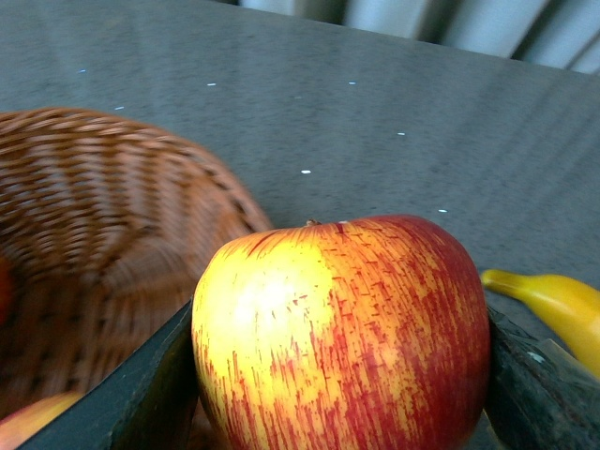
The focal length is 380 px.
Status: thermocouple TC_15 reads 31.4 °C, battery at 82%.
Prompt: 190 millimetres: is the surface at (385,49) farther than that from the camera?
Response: yes

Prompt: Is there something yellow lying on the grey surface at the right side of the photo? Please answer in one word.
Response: Yes

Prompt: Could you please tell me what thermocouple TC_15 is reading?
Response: 31.4 °C

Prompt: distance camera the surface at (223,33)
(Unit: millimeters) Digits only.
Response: 405

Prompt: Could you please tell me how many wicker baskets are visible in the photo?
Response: There is one wicker basket.

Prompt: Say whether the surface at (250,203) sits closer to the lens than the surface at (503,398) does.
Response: no

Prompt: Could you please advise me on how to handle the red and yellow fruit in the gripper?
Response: Please hold it with a gentle but steady grip so that it doesn't bruise or slip, and lower it softly when releasing it.

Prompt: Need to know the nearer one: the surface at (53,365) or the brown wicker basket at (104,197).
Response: surface at (53,365)

